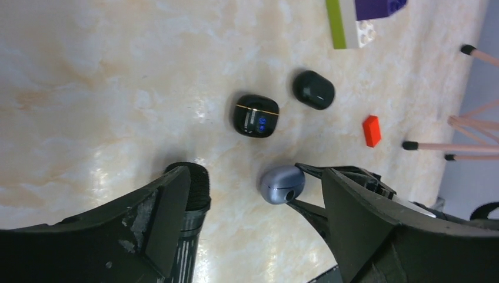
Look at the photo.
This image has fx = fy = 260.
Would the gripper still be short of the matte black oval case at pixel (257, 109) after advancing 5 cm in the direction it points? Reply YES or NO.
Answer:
YES
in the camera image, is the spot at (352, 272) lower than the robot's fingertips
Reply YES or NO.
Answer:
YES
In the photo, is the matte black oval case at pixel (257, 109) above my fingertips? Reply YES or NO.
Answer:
YES
